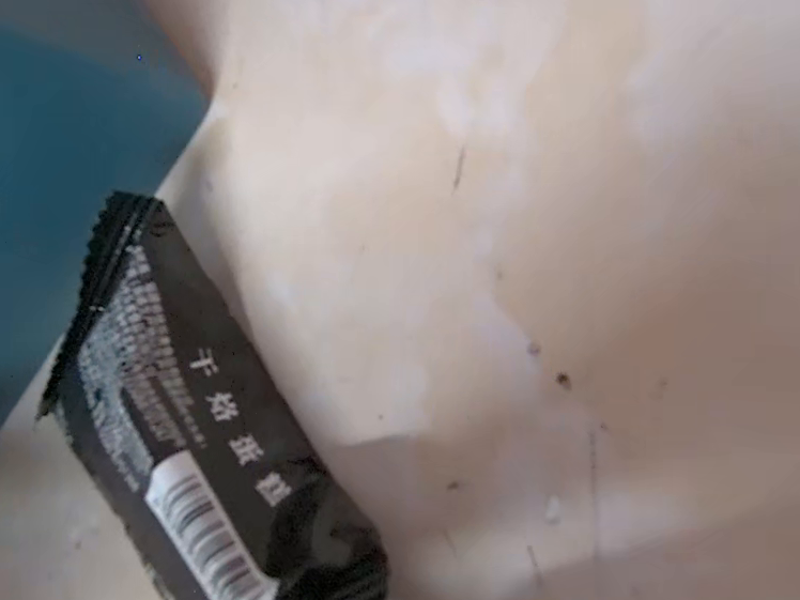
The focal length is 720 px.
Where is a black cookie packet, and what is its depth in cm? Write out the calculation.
Position in the image: (260, 550)
Endpoints: (126, 529), (296, 423)
Size in pixels = √((296 - 126)² + (529 - 423)²) = 200 px
Physical size ≈ 3.3 cm
Depth = focal length · physical size / size in pixels = 720 · 3.3 / 200 = 11.9 cm
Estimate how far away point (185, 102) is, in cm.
13.0
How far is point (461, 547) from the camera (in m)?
0.11
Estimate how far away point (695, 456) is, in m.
0.09
